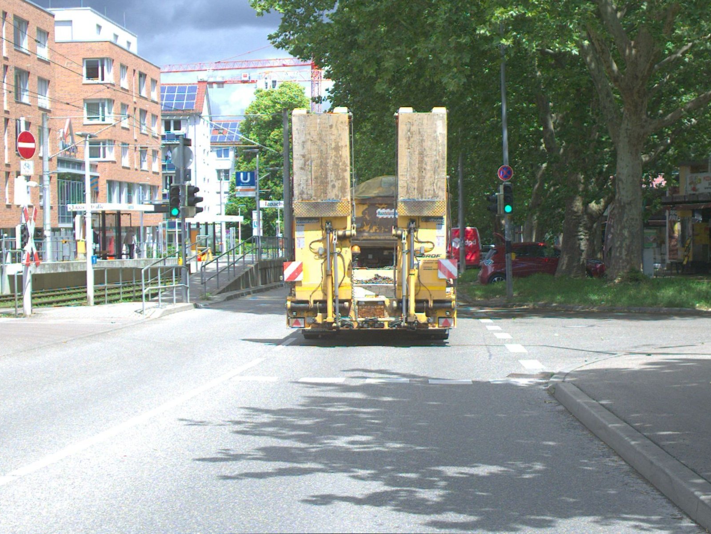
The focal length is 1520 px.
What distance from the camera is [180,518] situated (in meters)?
8.59

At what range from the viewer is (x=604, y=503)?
9212 millimetres

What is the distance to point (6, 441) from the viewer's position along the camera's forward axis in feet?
38.6

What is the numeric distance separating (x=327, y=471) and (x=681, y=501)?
250cm

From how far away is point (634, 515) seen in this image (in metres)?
8.81

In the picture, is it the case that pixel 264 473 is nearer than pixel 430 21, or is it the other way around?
pixel 264 473

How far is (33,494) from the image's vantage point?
934 cm

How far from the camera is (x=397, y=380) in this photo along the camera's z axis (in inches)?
689

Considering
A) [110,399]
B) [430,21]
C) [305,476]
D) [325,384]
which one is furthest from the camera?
[430,21]

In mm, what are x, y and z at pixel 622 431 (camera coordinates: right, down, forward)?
(2004, 1221, 11431)

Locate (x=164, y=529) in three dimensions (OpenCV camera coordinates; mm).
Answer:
(-1042, 1421, 8306)

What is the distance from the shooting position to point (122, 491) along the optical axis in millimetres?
9479

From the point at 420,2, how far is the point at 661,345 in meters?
14.6

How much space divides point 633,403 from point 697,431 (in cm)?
212

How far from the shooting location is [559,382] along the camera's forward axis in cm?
1736

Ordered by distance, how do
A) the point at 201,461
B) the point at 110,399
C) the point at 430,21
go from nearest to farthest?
the point at 201,461, the point at 110,399, the point at 430,21

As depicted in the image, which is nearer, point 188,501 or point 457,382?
point 188,501

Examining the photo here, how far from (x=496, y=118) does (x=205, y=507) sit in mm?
41902

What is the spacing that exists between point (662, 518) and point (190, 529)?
2.69 meters

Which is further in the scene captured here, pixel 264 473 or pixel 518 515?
pixel 264 473

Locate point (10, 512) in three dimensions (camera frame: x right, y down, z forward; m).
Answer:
(-1.99, 1.40, 8.77)

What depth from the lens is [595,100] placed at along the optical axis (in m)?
43.6

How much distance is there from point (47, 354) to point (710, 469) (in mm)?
13047
